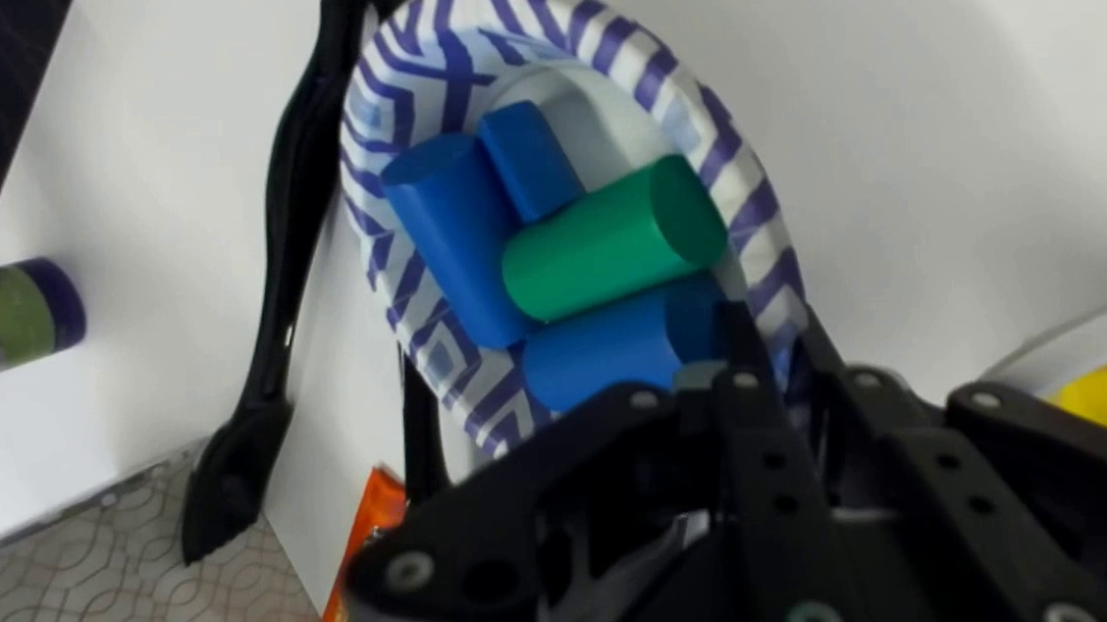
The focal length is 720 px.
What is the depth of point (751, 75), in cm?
19.9
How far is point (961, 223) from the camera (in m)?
0.190
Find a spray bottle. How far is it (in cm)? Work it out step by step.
Position in the image: (31, 307)
Opposite edges: (41, 258), (41, 357)
Size in the image = 357 - 258 = 99 px
Physical size: about 5.3 cm
Distance = focal length * physical size / size in the image = 720 * 5.3 / 99 = 38.5 cm
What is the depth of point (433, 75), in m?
0.194
